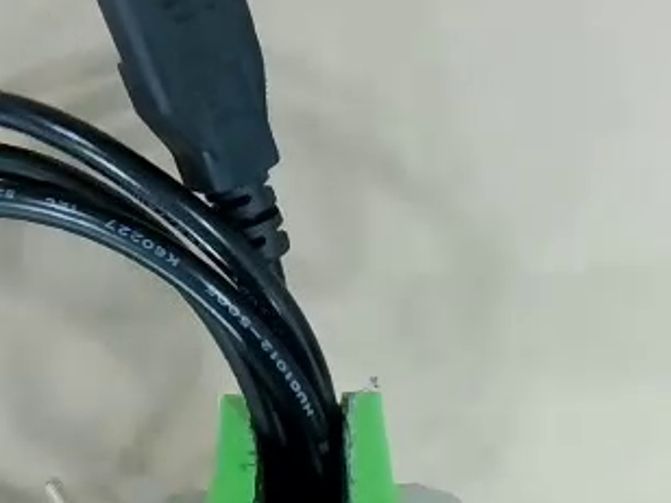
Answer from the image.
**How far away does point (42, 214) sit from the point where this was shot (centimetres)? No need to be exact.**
Depth: 13 cm.

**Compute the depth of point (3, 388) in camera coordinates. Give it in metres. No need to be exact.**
0.21 m from the camera.

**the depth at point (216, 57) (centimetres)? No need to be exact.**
Approximately 12 cm.

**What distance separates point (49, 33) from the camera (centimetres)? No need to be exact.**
I'd estimate 17 cm.

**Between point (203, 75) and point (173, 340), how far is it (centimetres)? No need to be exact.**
Roughly 10 cm in a straight line.

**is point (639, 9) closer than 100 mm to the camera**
No.

